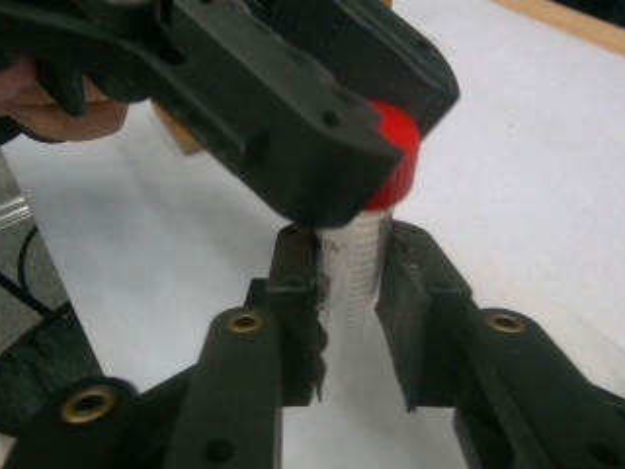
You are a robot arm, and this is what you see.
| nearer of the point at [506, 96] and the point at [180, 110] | point at [180, 110] |
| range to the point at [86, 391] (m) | 0.058 |
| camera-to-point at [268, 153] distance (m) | 0.065 |
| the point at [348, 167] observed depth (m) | 0.060 |
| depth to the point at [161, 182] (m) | 0.301 |
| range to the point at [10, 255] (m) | 1.074 |
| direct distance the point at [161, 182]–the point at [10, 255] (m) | 1.025 |
